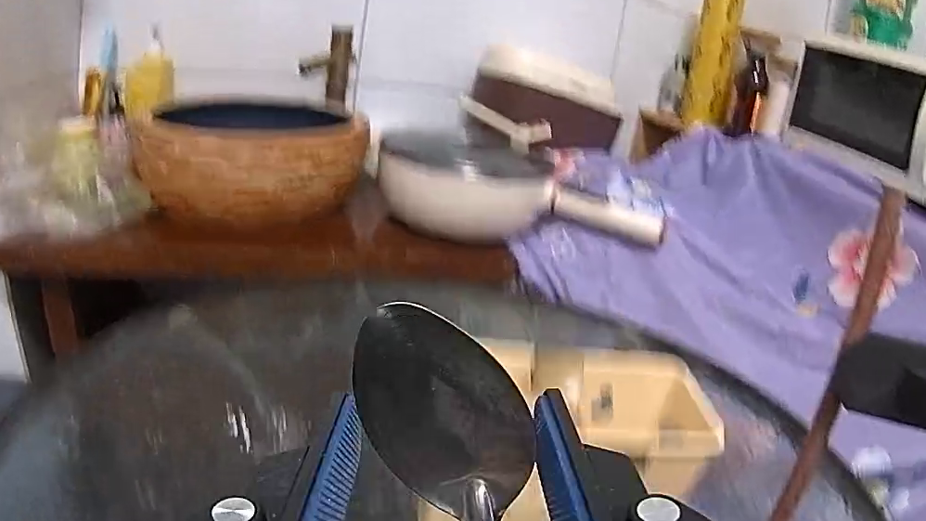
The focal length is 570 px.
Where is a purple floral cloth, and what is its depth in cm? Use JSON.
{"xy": [752, 280], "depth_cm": 80.2}
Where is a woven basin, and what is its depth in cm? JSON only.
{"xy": [221, 163], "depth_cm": 70.6}
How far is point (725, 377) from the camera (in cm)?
59.9
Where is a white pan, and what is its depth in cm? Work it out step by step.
Position in the image: (453, 188)
Endpoints: (377, 169), (662, 234)
Size in pixels = sqrt((662 - 377)**2 + (234 - 169)**2) = 292 px
Physical size ~ 44.2 cm
Distance from the camera = focal length * physical size / size in pixels = 570 * 44.2 / 292 = 86.3 cm
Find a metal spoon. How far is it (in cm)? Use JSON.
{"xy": [443, 414], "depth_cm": 13.2}
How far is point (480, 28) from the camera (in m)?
1.157
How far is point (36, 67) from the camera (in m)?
0.735
